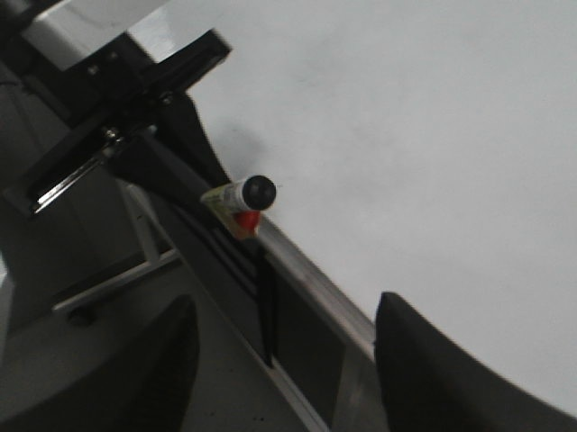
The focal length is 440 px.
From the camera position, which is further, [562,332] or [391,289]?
[391,289]

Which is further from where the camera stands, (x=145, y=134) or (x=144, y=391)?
(x=145, y=134)

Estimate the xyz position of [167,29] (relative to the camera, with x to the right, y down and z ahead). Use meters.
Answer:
(-0.142, -0.201, 0.504)

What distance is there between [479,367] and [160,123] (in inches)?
8.49

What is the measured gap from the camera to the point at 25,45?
0.22 m

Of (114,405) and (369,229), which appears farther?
(369,229)

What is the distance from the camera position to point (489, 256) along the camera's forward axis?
264 mm

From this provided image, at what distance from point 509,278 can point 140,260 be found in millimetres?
1267

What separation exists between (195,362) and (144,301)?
1374mm

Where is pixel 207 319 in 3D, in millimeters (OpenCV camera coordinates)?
(-251, 338, 1318)

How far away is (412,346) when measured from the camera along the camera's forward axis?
0.09m

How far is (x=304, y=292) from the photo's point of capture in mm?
336

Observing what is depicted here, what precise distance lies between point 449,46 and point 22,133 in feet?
2.90

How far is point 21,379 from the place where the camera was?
1.23 meters

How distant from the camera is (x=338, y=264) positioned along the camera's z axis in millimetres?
325

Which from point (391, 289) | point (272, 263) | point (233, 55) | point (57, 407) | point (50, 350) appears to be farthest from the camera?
point (50, 350)

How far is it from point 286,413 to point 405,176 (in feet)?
3.32

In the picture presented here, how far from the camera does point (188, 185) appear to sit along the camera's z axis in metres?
0.25

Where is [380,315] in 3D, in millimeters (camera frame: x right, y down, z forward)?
(22, 27, 111)

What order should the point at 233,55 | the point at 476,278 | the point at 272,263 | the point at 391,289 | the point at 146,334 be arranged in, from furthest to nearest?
the point at 233,55 → the point at 272,263 → the point at 391,289 → the point at 476,278 → the point at 146,334

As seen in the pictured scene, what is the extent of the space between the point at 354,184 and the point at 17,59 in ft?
0.72

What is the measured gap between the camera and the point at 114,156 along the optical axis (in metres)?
0.24

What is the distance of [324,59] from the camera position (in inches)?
14.35
